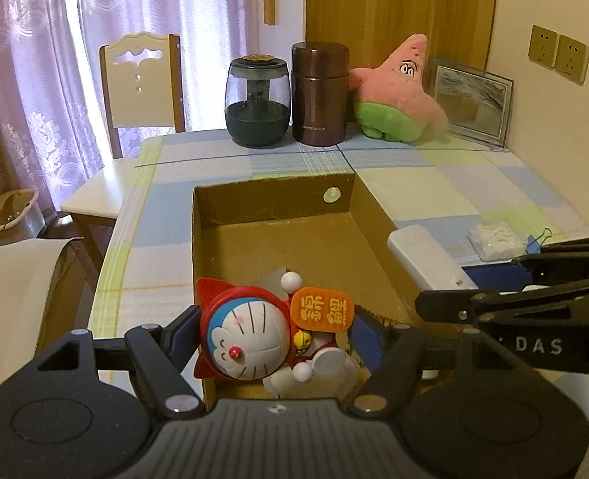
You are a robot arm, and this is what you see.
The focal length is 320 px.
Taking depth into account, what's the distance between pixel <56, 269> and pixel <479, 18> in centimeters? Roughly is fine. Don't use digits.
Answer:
One hundred twenty-eight centimetres
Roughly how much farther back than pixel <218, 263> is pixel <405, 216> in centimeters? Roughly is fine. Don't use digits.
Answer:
Nine centimetres
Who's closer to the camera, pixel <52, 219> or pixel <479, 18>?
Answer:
Pixel <479, 18>
